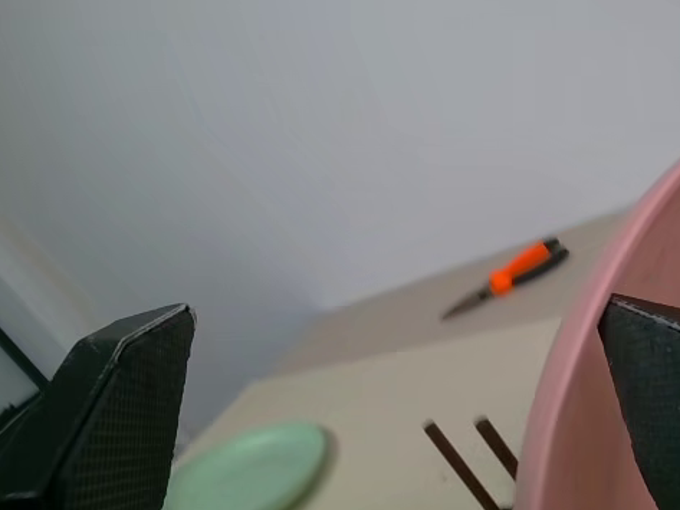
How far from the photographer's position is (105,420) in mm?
65

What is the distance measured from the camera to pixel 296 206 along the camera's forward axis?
3.013ft

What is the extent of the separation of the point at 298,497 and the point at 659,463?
0.497m

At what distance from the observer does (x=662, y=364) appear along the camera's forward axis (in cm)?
8.2

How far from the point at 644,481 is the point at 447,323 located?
23.16 inches

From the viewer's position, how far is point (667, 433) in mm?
80

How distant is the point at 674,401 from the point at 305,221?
860 millimetres

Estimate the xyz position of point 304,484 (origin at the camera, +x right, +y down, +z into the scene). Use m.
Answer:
(-0.033, 0.212, 0.513)

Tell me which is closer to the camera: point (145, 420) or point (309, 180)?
point (145, 420)

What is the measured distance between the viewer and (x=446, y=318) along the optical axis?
2.235ft

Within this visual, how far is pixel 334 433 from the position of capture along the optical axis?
60.1 centimetres

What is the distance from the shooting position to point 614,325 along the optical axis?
3.67 inches

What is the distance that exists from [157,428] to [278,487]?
520mm

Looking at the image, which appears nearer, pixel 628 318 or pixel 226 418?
pixel 628 318

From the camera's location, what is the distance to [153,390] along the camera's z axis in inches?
3.13

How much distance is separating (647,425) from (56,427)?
0.082 meters

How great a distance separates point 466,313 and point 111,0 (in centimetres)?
72.0

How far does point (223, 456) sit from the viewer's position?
25.71 inches

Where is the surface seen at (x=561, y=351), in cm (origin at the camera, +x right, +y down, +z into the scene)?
(3.8, 1.7, 9.8)

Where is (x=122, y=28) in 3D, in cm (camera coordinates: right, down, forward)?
(-34.4, -36.0, 91.3)
